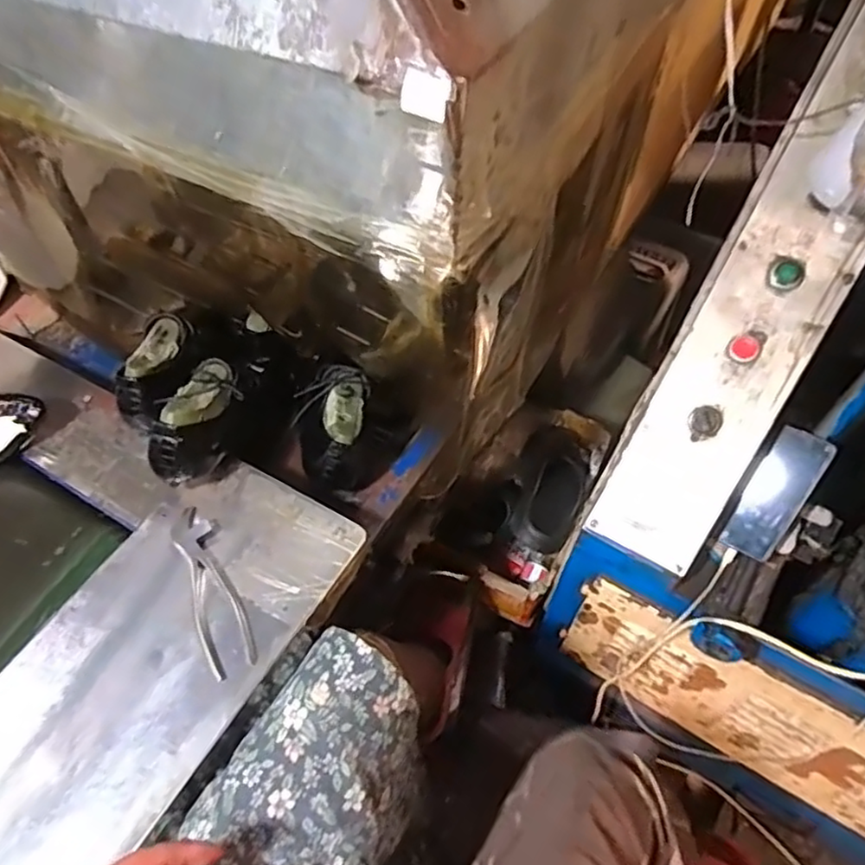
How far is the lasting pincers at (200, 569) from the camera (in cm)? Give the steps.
Edge pixels: (194, 506), (247, 663)
Real size ≈ 17.0 cm
Size in the image = √((247 − 194)² + (663 − 506)²) = 166 px
Focal length ≈ 660 px
Depth = focal length × real size ÷ size in the image = 660 × 17.0 ÷ 166 = 67.6 cm
